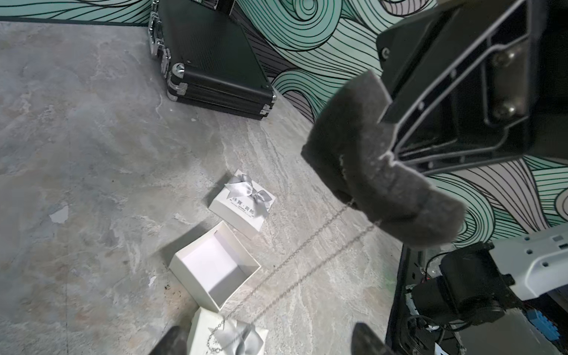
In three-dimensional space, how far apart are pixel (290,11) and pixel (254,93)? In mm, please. It's about 305 mm.
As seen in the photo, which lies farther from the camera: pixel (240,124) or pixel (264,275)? Pixel (240,124) is deeper.
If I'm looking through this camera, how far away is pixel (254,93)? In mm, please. Around 487 mm.
